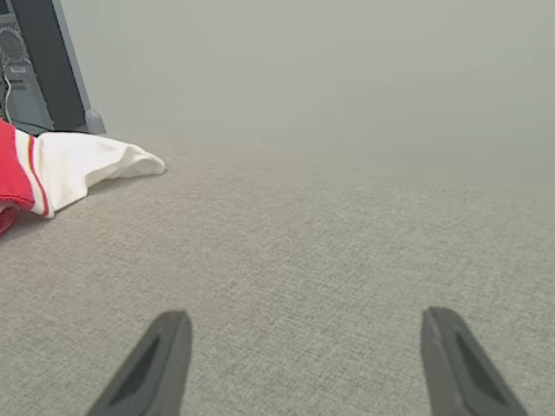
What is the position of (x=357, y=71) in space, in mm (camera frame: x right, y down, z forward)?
(98, -166, 709)

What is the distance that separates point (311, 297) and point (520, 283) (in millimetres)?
87

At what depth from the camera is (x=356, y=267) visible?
25.8 cm

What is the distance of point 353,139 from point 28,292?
54.3cm

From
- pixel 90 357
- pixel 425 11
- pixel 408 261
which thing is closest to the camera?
pixel 90 357

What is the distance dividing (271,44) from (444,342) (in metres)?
0.720

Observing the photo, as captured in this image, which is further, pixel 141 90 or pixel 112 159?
pixel 141 90

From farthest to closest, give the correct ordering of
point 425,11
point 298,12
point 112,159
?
point 298,12, point 425,11, point 112,159

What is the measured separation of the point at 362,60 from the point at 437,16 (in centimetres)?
10.9

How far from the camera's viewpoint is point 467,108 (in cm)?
64.0

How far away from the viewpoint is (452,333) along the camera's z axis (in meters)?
0.094

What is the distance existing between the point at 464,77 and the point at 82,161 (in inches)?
16.75

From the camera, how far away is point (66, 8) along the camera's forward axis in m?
1.008

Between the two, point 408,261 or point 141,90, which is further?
point 141,90

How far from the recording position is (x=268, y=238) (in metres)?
0.294

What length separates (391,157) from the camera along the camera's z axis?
730 millimetres

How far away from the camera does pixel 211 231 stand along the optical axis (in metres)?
0.309

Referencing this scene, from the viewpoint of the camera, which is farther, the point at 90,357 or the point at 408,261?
the point at 408,261

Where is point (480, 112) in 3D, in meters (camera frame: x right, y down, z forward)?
(0.224, -0.104, 0.632)

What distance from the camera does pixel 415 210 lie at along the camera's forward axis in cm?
31.3

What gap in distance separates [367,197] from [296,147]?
1.625 feet

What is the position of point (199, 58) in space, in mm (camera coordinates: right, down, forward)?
(-114, -220, 868)

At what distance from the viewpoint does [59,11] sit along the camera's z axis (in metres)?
0.973
